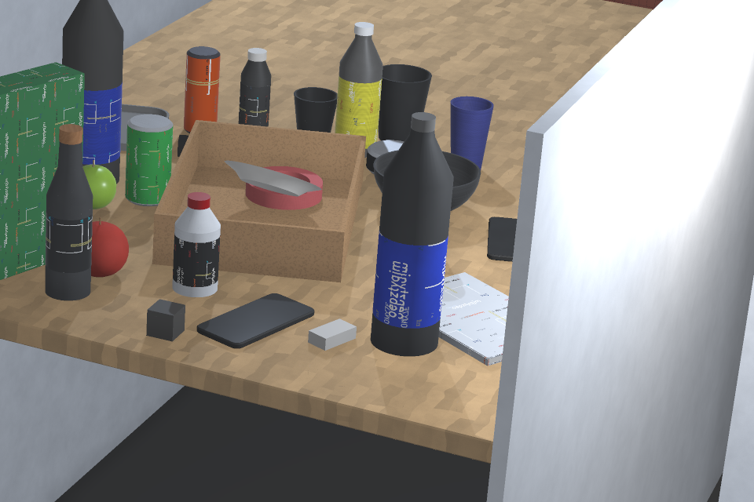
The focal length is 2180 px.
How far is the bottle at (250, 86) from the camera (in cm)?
356.1
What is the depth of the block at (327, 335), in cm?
295.2
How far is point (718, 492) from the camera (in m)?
4.161
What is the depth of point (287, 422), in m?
4.295
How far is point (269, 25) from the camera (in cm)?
401.5
